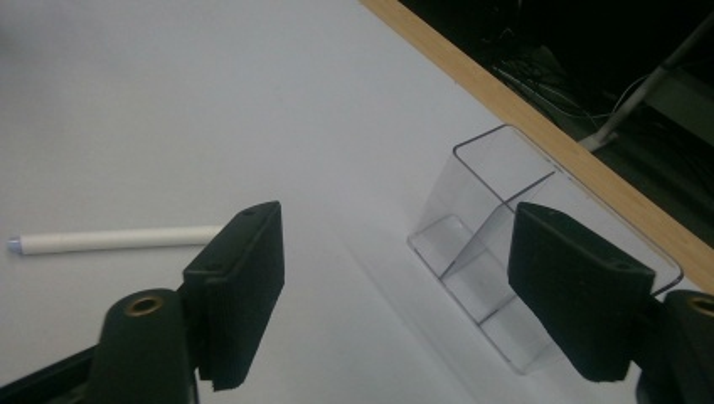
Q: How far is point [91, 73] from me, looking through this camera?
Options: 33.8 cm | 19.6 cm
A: 33.8 cm
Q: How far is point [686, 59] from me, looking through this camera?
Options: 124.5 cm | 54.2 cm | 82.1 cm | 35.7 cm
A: 124.5 cm
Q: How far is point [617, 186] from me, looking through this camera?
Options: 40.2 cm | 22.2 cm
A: 40.2 cm
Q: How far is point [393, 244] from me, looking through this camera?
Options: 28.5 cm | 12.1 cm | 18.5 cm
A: 28.5 cm
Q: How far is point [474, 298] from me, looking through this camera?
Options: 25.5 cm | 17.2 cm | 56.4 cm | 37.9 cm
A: 25.5 cm
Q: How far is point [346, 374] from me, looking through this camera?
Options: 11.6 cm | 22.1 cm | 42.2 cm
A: 22.1 cm
